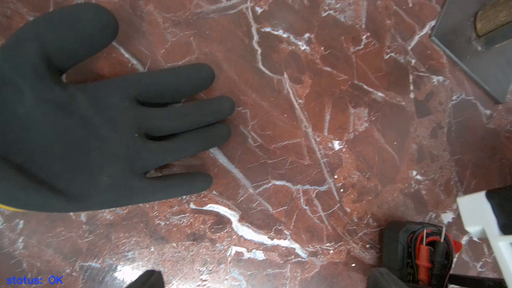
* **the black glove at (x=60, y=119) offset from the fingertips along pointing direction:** 0.080 metres
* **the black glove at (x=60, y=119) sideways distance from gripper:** left by 0.140 metres
